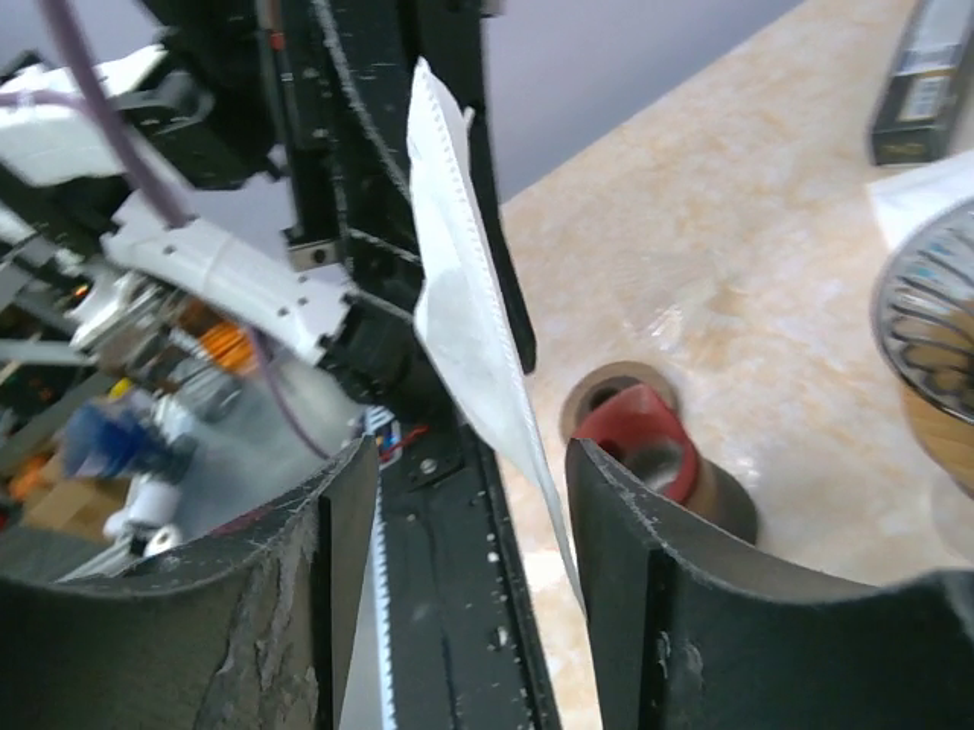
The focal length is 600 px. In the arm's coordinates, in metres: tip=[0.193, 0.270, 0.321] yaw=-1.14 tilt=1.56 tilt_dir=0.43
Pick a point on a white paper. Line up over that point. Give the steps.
White paper: at (448, 318)
Where the gripper would land: (742, 683)
Offset right in the image ~ -0.005 m
Offset up in the image ~ 0.043 m
Image right, in the arm's axes = (cos(yaw), sin(yaw)) = (cos(-1.14), sin(-1.14)) = (0.418, -0.909)
Image up, in the arm's axes = (-sin(yaw), cos(yaw)) = (0.909, 0.418)
Move = offset right * image right + offset up * image up = -0.005 * (0.418, -0.909) + 0.043 * (0.909, 0.418) = (0.037, 0.023) m
Goal = tip + move = (0.193, 0.270) + (0.037, 0.023) = (0.230, 0.293) m
Distance to move = sqrt(0.037**2 + 0.023**2) = 0.044 m
Lined up before the move (within 0.02 m)? 0.044 >= 0.02, so no
